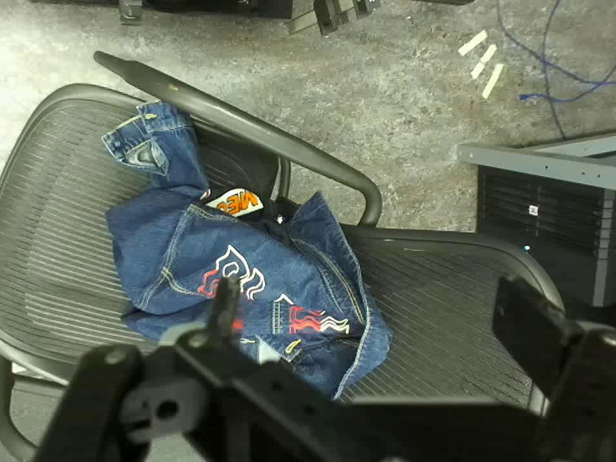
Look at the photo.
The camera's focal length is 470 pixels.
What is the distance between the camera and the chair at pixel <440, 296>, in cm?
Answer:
58.0cm, roughly.
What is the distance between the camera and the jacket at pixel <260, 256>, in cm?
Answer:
61.4cm, roughly.
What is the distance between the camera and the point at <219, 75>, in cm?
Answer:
119.0cm, roughly.
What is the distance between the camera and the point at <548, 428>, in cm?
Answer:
8.0cm, roughly.
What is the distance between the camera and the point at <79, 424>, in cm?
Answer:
8.4cm, roughly.
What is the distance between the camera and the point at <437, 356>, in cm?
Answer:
57.3cm, roughly.
